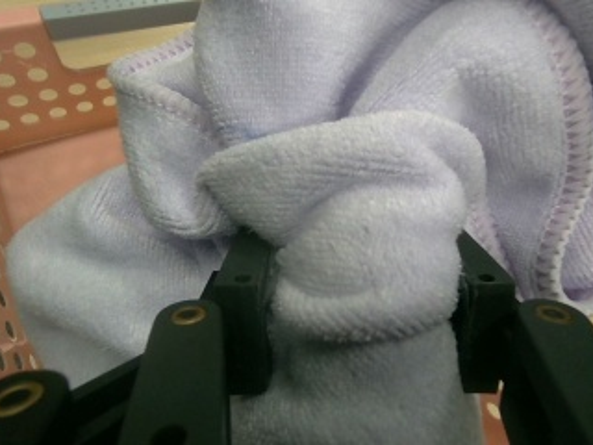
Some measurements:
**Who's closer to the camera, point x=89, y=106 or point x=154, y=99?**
point x=154, y=99

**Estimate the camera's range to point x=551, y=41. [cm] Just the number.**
7.8

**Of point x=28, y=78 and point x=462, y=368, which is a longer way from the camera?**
point x=28, y=78

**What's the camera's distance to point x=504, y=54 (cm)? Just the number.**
7.8

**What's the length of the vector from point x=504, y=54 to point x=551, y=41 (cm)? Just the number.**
1.0

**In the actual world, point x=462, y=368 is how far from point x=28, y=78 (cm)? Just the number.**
25.1

